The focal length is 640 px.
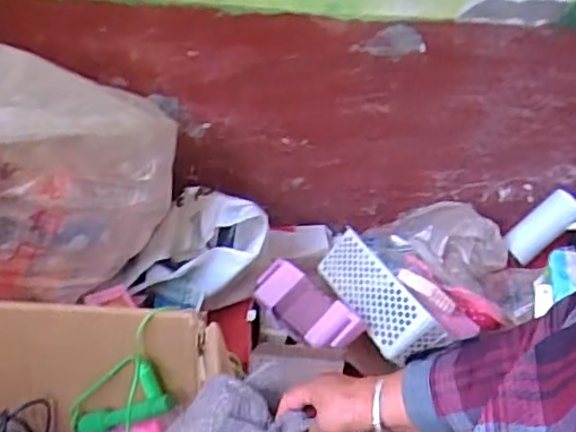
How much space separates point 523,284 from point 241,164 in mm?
611

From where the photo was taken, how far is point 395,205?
139.1 cm

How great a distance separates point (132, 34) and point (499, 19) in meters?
0.671

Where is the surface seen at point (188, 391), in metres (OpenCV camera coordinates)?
(-0.129, 0.228, 0.830)

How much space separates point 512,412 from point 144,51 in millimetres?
1065

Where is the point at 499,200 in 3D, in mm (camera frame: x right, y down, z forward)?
(475, -34, 1410)

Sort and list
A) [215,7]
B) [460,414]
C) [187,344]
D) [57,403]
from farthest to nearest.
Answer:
1. [215,7]
2. [57,403]
3. [187,344]
4. [460,414]

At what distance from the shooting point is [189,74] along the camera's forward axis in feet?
3.856

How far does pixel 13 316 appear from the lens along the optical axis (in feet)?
2.539

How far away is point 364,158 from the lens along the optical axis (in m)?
1.337

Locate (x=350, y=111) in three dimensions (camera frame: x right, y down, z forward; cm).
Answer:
(12.4, -20.8, 125.8)

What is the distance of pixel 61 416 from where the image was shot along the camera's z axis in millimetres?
874

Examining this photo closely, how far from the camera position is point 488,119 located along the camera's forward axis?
4.223 ft

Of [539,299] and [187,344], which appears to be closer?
[187,344]

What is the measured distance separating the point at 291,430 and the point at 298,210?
2.623 feet

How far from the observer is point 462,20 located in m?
1.138

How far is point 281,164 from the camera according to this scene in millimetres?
1325

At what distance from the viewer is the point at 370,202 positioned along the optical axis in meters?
1.389

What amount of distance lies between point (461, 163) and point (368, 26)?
37.2cm

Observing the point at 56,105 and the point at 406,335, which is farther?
the point at 406,335

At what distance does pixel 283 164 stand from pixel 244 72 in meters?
0.220

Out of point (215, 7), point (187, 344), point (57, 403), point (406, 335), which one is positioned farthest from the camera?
point (215, 7)
